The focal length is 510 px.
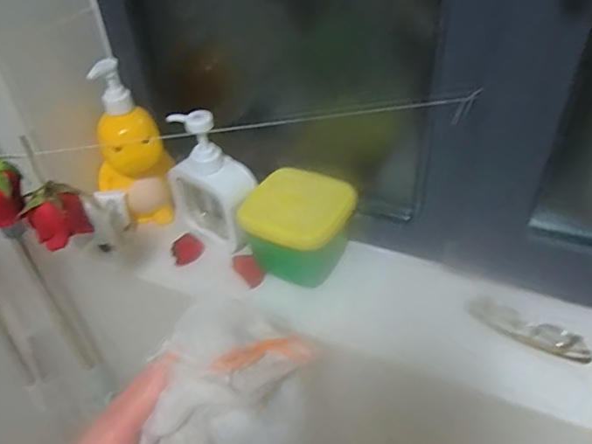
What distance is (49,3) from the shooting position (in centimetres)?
54.5

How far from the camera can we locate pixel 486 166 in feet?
1.615

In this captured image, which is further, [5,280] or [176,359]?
[5,280]

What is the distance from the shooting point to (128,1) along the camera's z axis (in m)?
0.593

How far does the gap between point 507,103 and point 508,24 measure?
6.7 cm

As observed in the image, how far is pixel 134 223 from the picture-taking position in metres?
0.678

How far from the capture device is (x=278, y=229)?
54.1cm

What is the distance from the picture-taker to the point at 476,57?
438 mm

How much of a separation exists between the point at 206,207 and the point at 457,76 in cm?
33.4

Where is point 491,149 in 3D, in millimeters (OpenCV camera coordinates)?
(183, -68, 481)

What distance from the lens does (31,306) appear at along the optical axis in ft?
2.868

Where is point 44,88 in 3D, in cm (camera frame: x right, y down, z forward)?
(-28.5, -15.1, 57.3)

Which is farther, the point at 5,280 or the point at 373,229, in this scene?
the point at 5,280

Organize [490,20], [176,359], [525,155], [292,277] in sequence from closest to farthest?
1. [176,359]
2. [490,20]
3. [525,155]
4. [292,277]

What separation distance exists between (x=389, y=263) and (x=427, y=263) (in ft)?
0.140

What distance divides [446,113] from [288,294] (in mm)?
269

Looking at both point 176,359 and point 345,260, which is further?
point 345,260

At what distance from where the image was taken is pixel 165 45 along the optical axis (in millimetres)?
646

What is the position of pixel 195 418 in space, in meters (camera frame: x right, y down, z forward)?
(-0.067, 0.131, 0.339)

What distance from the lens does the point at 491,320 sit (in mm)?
528

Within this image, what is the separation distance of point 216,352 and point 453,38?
12.87 inches

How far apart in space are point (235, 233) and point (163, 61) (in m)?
0.243

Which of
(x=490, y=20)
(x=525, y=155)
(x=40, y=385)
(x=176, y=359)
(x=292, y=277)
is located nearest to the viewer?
(x=176, y=359)
